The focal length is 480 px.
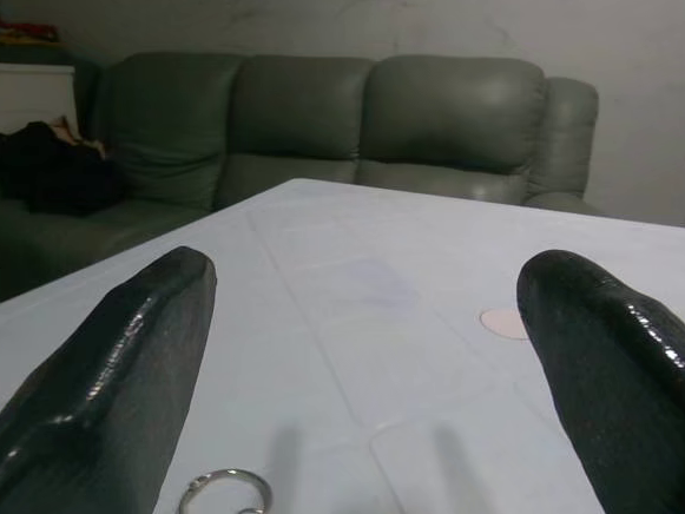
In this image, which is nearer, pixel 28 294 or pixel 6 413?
pixel 6 413

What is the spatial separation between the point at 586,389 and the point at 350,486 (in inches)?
6.89

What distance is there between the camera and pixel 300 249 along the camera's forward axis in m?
0.514

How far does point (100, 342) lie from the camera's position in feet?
0.207

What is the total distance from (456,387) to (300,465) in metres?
0.116

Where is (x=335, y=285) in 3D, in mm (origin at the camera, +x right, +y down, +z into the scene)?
(-6, 26, 433)

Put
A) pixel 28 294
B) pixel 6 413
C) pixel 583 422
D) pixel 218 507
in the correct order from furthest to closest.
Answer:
pixel 28 294
pixel 218 507
pixel 583 422
pixel 6 413

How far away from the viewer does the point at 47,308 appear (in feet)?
1.203

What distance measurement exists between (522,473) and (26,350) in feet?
1.028

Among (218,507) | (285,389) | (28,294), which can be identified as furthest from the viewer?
(28,294)

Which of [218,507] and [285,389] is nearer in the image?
[218,507]

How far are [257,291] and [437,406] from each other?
0.193 metres

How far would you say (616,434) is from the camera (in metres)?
0.072

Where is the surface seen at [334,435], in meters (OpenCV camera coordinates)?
(-0.004, 0.096, 0.258)

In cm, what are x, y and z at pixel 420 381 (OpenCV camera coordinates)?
(5.0, 7.9, 30.7)

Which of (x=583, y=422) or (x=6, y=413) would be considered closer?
(x=6, y=413)

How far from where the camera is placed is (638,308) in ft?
0.237

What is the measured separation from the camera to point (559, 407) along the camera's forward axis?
0.295 feet

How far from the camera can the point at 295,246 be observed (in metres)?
0.521

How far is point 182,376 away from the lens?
82 millimetres

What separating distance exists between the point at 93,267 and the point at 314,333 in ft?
0.775

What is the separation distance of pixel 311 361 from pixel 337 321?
59mm

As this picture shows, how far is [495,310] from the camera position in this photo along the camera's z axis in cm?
40.2
